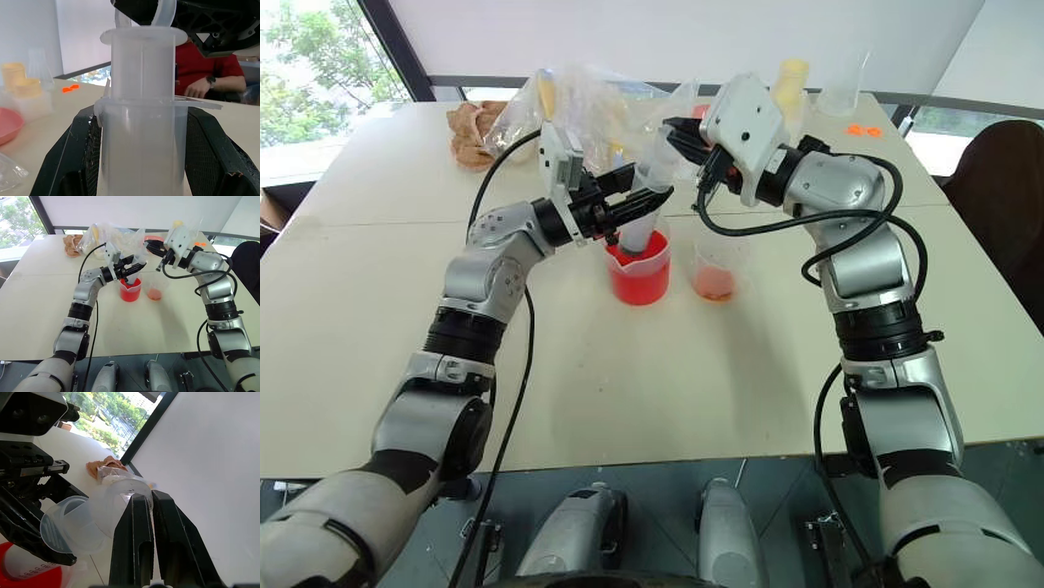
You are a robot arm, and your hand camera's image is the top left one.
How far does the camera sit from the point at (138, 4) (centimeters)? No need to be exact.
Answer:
roughly 9 cm
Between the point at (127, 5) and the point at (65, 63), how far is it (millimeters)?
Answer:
roughly 915 mm
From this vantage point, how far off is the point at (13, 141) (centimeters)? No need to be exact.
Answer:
roughly 38 cm
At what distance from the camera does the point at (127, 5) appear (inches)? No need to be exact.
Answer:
roughly 4 in
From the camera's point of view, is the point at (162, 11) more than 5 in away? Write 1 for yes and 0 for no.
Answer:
0
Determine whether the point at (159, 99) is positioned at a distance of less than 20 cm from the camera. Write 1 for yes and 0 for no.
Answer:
1
